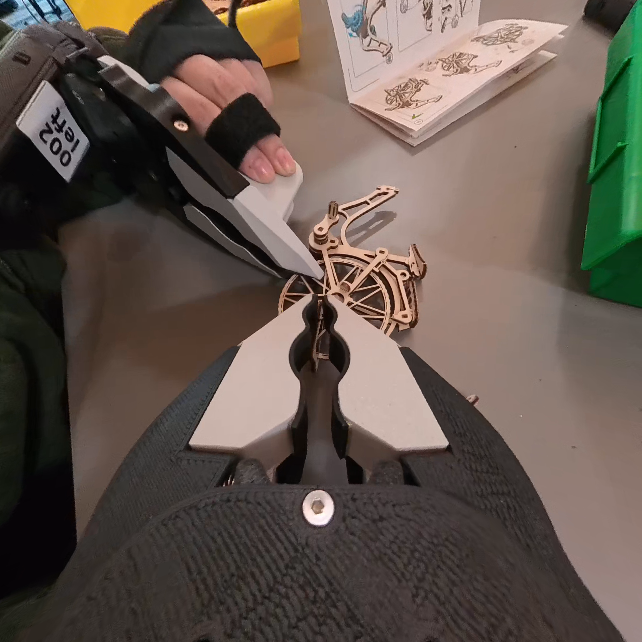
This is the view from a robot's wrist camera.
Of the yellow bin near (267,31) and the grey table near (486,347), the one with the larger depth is the yellow bin.
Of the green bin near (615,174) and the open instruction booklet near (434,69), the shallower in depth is the green bin.
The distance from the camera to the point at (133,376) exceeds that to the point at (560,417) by 4.4 cm.
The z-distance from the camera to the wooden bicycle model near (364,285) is 17.2 cm.
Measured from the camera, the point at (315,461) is 14.2 cm away.
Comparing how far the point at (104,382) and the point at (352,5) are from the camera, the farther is the point at (352,5).
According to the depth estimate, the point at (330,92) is 27.1 cm from the camera.
